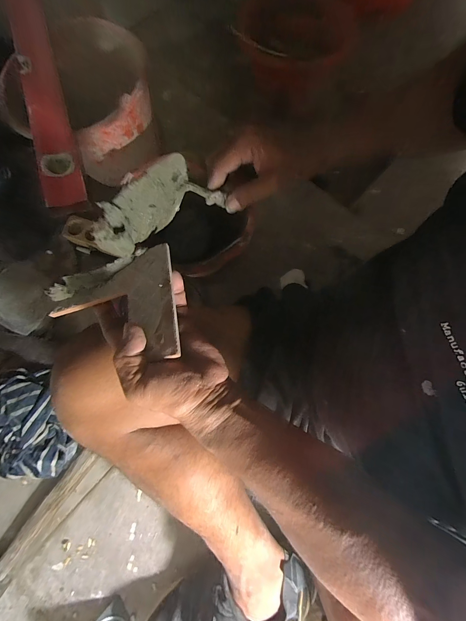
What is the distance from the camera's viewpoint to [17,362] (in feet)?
1.843

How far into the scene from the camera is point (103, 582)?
19.88 inches

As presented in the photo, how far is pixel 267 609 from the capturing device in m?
0.397

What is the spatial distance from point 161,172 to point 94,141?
34.1 cm

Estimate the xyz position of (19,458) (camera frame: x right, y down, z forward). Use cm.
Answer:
(-38.0, 26.2, 50.1)

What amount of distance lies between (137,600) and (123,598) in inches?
1.01

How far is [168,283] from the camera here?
28.7 centimetres

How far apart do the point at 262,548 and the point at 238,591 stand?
0.058 metres

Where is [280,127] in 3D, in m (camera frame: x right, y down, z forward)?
(0.142, -0.542, 0.745)

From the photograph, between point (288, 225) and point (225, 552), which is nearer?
point (225, 552)

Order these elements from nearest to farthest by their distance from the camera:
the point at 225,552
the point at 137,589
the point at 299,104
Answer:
the point at 225,552 → the point at 137,589 → the point at 299,104

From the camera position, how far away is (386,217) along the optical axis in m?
0.615

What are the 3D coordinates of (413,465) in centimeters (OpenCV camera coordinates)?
(16.5, 13.9, 23.6)

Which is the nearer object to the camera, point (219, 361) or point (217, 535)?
point (219, 361)

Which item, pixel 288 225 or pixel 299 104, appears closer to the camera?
pixel 288 225

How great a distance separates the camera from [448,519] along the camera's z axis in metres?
0.199

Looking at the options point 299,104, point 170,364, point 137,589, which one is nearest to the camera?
point 170,364

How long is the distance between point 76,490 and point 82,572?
13.6cm

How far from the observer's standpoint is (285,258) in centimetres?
57.3

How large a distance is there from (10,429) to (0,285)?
12.67 inches

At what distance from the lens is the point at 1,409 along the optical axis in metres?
0.494

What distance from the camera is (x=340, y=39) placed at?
28.34 inches

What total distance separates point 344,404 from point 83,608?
23.94 inches
